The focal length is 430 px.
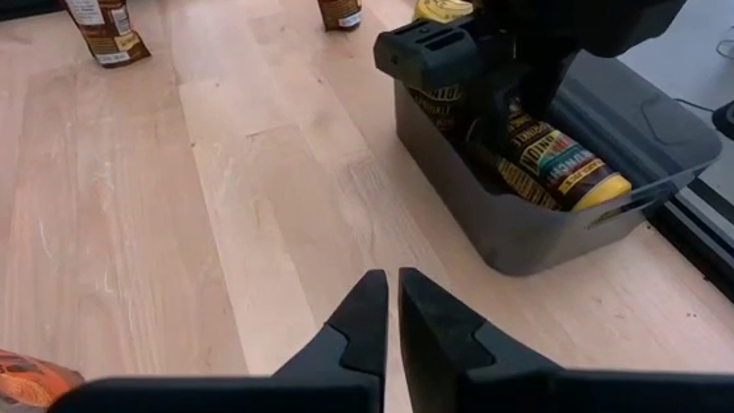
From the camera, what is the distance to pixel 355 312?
79 millimetres

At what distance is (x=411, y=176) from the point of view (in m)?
0.345

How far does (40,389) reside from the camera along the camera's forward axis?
0.629 ft

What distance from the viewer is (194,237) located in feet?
0.997

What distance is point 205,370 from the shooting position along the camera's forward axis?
0.246 meters

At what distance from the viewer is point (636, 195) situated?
0.781ft

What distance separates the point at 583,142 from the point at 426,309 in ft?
1.053

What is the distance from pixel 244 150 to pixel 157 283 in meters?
0.132

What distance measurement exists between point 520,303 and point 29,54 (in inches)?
21.35

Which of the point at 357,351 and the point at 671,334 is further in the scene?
the point at 671,334

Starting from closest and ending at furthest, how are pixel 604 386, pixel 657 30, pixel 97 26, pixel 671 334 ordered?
1. pixel 604 386
2. pixel 657 30
3. pixel 671 334
4. pixel 97 26

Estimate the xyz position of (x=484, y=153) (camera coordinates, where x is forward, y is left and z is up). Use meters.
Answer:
(0.308, -0.084, 0.038)

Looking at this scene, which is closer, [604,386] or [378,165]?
[604,386]

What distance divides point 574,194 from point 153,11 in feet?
1.666

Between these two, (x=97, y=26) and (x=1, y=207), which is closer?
(x=1, y=207)

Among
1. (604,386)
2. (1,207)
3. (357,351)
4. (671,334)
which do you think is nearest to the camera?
(604,386)

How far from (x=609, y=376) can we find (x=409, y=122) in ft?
1.008

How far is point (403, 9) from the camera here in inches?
20.11

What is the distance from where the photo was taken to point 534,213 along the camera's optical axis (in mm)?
232

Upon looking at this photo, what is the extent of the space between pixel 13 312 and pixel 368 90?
32.9 centimetres

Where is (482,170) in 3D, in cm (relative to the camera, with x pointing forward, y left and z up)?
(31.7, -8.4, 2.6)

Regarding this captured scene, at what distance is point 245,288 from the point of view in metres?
0.280

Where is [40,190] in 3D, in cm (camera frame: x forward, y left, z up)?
(32.8, 26.1, 1.3)
